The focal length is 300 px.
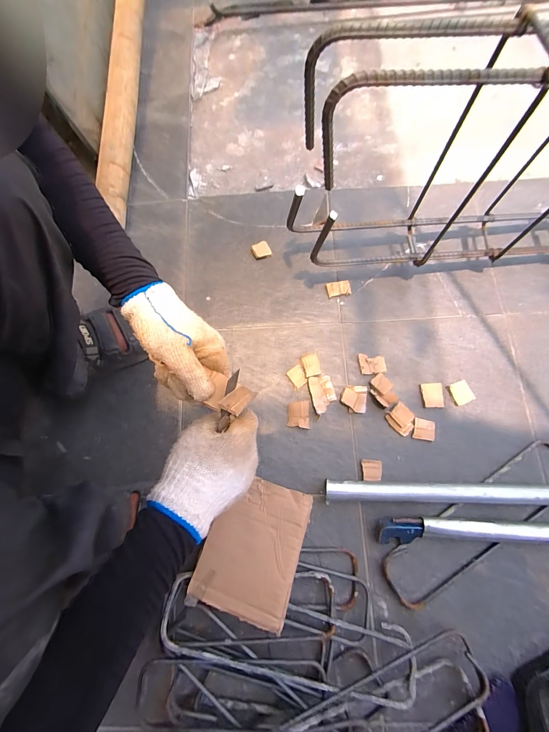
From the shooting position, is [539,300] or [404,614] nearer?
[404,614]

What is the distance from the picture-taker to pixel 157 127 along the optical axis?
0.688 meters

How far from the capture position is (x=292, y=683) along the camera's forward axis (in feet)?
1.331

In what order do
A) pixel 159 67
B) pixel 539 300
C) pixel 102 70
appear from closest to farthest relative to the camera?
pixel 539 300 → pixel 102 70 → pixel 159 67

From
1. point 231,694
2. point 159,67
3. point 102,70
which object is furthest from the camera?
point 159,67

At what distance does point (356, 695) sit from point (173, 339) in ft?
1.667

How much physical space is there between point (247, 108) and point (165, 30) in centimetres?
30.5

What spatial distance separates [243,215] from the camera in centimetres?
63.0

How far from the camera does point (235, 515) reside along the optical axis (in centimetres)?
46.9

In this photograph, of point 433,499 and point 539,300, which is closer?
point 433,499

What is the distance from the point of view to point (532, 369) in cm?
53.0

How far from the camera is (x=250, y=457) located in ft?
1.046

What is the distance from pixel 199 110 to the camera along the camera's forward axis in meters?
0.727

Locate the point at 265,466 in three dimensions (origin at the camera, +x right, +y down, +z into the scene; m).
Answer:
(-0.016, 0.171, 0.512)

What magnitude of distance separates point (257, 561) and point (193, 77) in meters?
1.060

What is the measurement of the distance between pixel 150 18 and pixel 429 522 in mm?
1284

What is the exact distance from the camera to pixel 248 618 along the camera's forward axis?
41.3 cm

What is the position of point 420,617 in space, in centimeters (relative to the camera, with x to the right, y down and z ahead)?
(21.8, 37.5, 44.8)

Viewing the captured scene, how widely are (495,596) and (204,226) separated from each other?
0.817 m

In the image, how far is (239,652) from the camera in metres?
0.428

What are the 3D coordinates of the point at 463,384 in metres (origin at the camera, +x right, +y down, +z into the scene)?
(0.329, 0.032, 0.524)

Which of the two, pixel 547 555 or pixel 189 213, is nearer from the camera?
pixel 547 555

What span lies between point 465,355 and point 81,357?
0.655m
